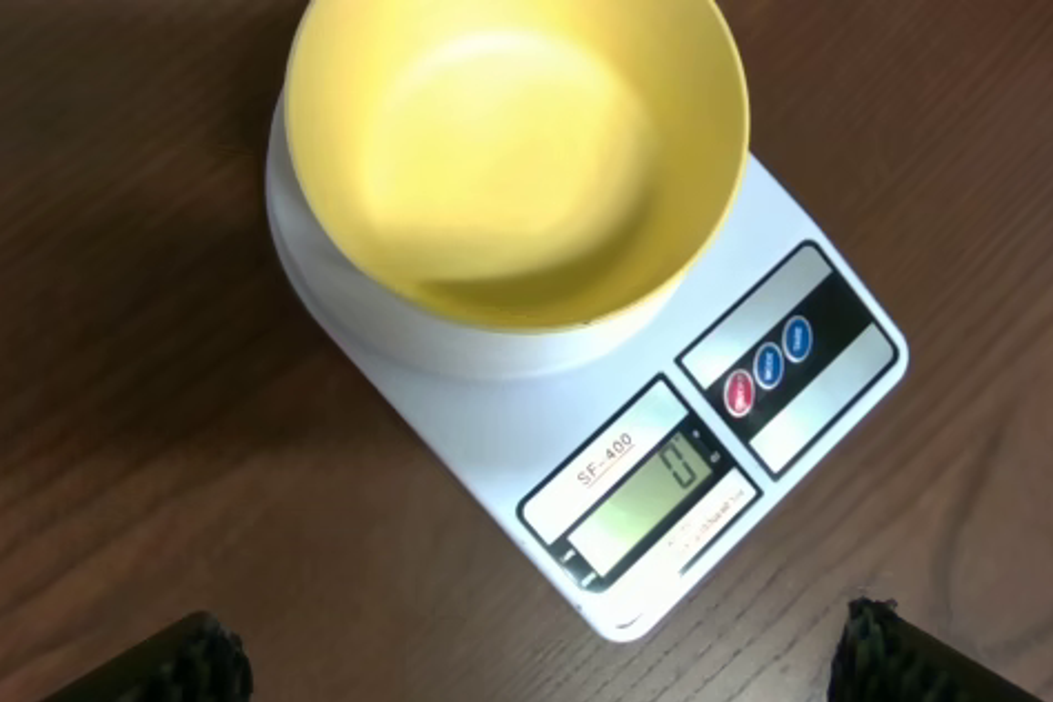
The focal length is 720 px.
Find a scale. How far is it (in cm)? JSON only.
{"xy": [629, 456], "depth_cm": 24.0}
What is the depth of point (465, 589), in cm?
25.0
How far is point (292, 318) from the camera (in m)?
0.256
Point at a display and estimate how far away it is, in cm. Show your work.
Pixel: (674, 474)
Edges: (585, 557), (696, 451)
Size in the image = √((696 - 585)² + (557 - 451)²) = 153 px
Real size ≈ 5.2 cm
Distance from the camera = focal length × real size / size in the image = 720 × 5.2 / 153 = 24.5 cm
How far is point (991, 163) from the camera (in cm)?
29.1
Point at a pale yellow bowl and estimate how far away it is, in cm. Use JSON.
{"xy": [520, 129], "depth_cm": 23.0}
